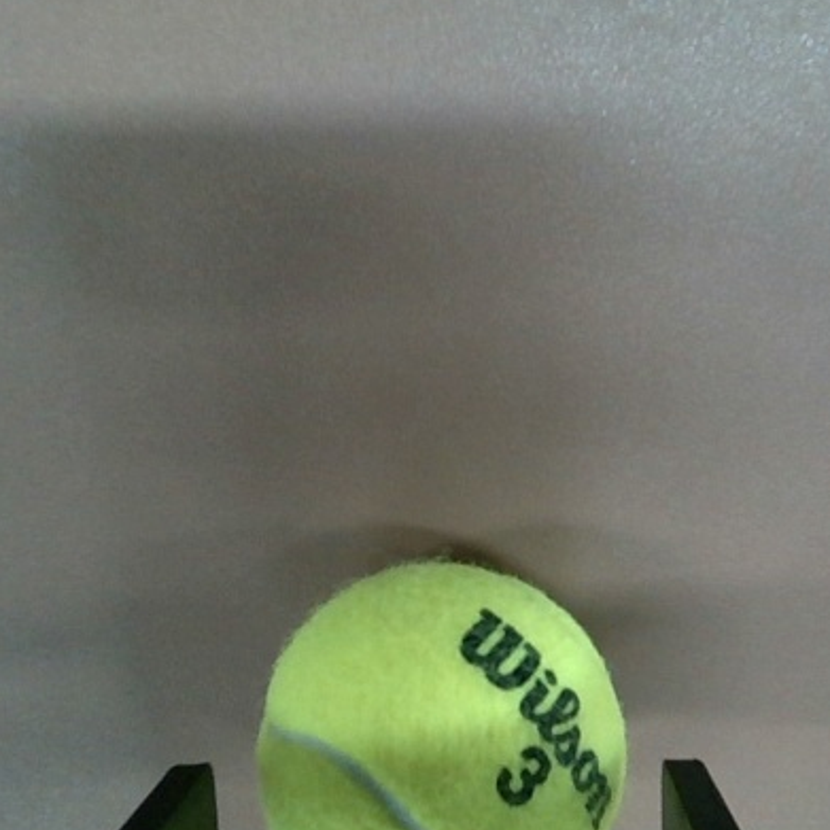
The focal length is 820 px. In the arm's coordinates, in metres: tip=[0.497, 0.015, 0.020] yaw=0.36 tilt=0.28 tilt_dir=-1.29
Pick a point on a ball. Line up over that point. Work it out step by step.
Ball: at (442, 735)
Where the gripper would land: (439, 782)
Error right in the picture ~ 0.004 m
Error up in the picture ~ 0.033 m
Picture right, in the arm's axes = (cos(yaw), sin(yaw)) = (cos(0.36), sin(0.36)) = (0.936, 0.352)
Picture up, in the arm's axes = (-sin(yaw), cos(yaw)) = (-0.352, 0.936)
Move = error right * picture right + error up * picture up = 0.004 * (0.936, 0.352) + 0.033 * (-0.352, 0.936) = (-0.008, 0.032) m
Goal = tip + move = (0.497, 0.015) + (-0.008, 0.032) = (0.489, 0.047) m
Length of the move = sqrt((-0.008)**2 + 0.032**2) = 0.033 m
Lined up before moving (within 0.02 m)? 0.033 >= 0.02, so no
